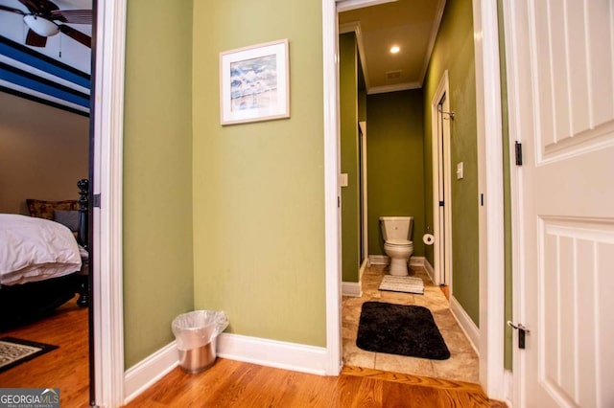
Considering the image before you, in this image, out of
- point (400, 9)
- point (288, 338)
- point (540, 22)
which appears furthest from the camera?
point (400, 9)

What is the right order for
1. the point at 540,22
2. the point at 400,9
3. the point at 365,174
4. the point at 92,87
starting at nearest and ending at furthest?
the point at 540,22, the point at 92,87, the point at 400,9, the point at 365,174

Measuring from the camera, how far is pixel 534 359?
101cm

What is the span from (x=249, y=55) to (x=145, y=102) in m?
0.65

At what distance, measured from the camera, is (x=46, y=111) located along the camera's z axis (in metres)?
4.16

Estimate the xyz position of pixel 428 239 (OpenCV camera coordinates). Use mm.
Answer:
(1490, 442, 3193)

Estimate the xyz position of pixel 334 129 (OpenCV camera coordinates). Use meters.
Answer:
(0.15, -0.40, 1.41)

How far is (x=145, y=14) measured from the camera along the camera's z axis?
53.8 inches

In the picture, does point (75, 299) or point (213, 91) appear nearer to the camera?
point (213, 91)

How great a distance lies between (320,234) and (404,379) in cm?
86

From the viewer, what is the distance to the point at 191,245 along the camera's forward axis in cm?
164

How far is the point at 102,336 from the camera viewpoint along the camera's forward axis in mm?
1151

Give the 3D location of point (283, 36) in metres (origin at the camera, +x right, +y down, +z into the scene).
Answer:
(-0.14, -0.98, 1.52)

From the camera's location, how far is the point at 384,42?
306 centimetres

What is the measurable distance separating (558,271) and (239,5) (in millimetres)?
2058

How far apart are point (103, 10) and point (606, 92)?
1.90 meters

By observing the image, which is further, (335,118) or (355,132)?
(355,132)

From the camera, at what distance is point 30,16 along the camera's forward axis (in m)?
2.36

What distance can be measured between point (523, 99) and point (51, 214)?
568 cm

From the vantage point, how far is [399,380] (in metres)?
1.34

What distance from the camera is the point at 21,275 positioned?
6.49ft

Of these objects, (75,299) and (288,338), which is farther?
(75,299)

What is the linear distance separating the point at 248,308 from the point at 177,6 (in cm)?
187
